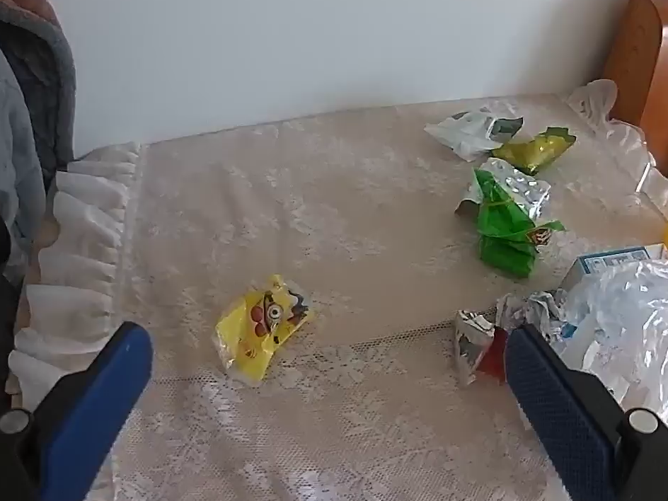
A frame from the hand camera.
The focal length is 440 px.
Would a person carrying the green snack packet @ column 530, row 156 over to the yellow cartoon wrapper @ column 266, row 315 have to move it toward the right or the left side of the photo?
Left
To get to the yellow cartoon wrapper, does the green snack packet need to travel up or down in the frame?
Down
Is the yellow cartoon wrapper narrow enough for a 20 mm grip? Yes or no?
No
